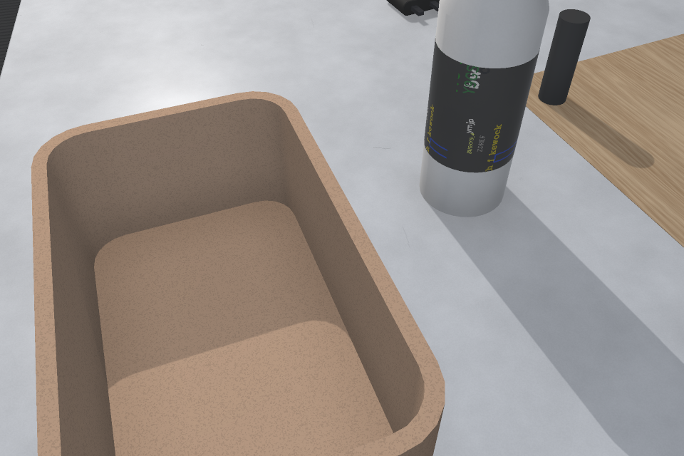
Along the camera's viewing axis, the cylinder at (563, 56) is 475 mm out.
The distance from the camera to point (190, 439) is 304 mm.
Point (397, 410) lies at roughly 285 mm from the camera.
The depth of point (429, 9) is 626 mm.
